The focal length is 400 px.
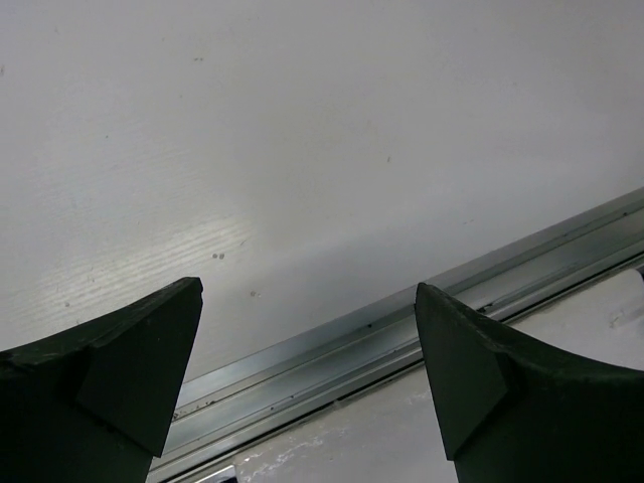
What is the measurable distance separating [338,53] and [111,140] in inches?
7.83

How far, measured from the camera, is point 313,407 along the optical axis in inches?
12.95

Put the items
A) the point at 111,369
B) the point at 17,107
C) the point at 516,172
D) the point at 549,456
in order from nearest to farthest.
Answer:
1. the point at 549,456
2. the point at 111,369
3. the point at 17,107
4. the point at 516,172

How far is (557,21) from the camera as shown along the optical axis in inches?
14.77

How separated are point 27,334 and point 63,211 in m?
0.094

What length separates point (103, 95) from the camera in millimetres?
304

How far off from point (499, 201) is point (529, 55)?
14.4cm

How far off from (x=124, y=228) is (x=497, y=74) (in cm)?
35.2

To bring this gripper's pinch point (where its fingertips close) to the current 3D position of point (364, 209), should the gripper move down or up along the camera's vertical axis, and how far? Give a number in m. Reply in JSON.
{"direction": "up", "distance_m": 0.047}

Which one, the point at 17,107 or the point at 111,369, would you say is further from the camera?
the point at 17,107

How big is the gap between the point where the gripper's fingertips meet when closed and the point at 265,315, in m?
0.179

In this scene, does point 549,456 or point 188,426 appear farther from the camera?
point 188,426

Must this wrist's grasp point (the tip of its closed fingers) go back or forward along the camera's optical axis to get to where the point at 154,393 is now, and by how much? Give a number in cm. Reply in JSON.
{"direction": "back", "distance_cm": 4.0}

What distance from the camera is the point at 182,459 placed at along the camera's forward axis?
30.8 centimetres

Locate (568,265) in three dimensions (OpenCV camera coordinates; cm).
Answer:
(23.8, 1.9, 37.9)

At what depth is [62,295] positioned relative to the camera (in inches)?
11.58

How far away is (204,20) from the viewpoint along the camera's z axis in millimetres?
320

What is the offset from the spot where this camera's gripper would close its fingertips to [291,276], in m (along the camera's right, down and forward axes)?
(-0.019, 0.009, 0.175)

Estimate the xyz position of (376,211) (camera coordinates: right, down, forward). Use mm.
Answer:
(47, -28, 338)

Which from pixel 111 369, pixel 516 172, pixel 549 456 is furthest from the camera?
pixel 516 172

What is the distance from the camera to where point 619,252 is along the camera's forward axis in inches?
15.48

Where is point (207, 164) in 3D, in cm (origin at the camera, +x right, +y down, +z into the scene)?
(-9.1, -6.4, 31.6)

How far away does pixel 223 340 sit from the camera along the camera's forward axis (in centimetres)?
31.3

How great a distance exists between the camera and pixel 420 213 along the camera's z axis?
13.58 inches

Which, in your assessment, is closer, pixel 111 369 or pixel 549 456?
pixel 549 456

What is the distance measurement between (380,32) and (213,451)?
378 mm

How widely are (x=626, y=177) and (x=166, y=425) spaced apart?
451 millimetres
